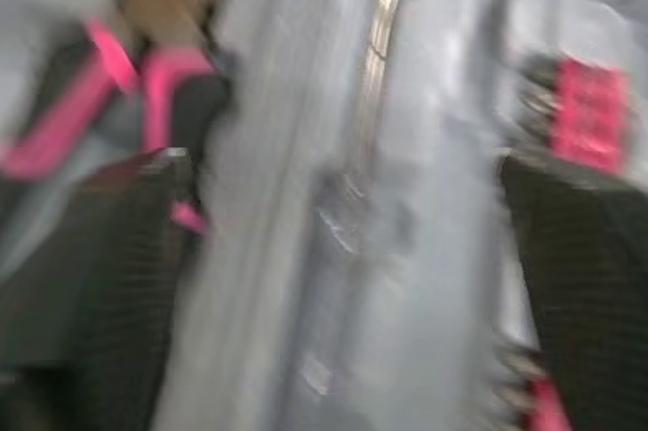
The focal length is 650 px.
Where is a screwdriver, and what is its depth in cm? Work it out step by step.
Location: (337, 269)
Edge pixels: (310, 234), (363, 243)
Size in pixels = √((363 - 310)² + (243 - 234)²) = 54 px
Physical size ≈ 1.3 cm
Distance from the camera = focal length · physical size / size in pixels = 650 · 1.3 / 54 = 15.6 cm
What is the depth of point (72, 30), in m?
0.169
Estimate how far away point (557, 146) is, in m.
0.168
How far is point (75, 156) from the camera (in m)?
0.159
